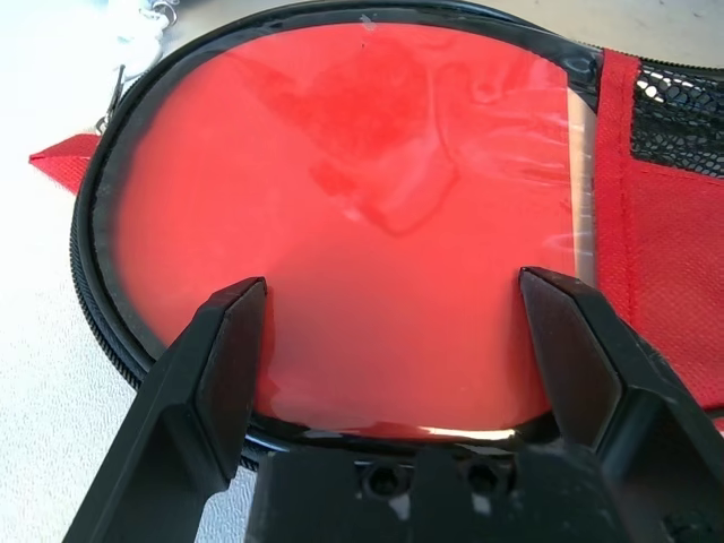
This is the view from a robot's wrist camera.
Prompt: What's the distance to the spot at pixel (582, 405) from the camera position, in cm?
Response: approx. 8.5 centimetres

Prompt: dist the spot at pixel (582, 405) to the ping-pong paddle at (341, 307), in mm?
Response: approx. 64 millimetres

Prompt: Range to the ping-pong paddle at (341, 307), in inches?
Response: approx. 4.9 inches

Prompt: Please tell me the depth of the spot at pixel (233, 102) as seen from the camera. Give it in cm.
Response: approx. 16.1 centimetres

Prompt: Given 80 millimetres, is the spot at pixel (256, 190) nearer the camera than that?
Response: nope

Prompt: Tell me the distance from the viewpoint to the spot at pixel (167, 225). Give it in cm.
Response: approx. 13.7 centimetres

